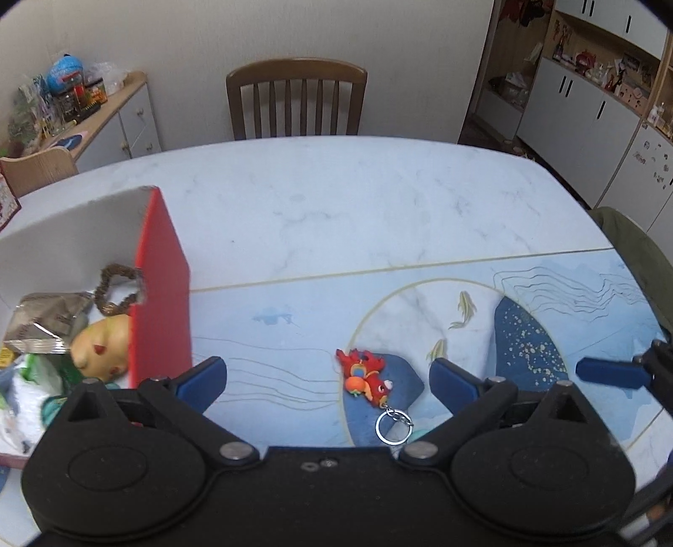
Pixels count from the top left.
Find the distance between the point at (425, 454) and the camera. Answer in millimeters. Around 57 mm.
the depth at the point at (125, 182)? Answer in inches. Around 15.9 in.
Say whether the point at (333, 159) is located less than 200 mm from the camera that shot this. No.
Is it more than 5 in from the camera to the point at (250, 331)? Yes.
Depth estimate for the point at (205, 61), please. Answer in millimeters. Around 796 mm.
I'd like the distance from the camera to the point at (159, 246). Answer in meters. Around 0.214 m.
